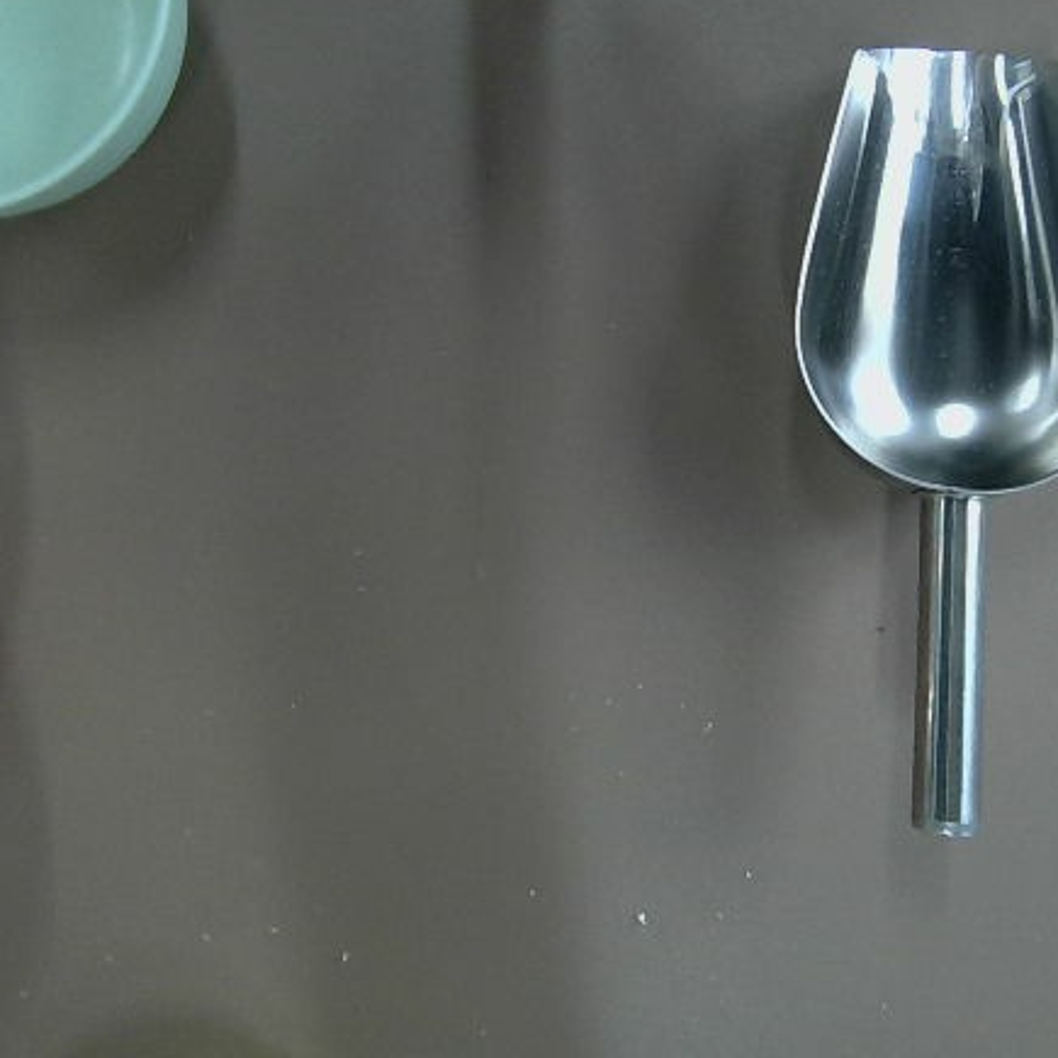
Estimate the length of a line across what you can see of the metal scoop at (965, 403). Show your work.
Real span ≈ 23.3 cm
Edges: (965, 52), (965, 835)
Span in the image = 835 - 52 = 783 px
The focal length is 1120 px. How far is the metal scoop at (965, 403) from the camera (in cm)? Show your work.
Depth = focal length × real span / span in the image = 1120 × 23.3 / 783 = 33.3 cm
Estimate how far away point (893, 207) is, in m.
0.339
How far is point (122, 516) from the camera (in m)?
0.365
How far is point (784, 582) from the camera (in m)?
0.363
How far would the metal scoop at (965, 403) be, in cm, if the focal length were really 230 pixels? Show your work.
Depth = focal length × real span / span in the image = 230 × 23.3 / 783 = 6.8 cm
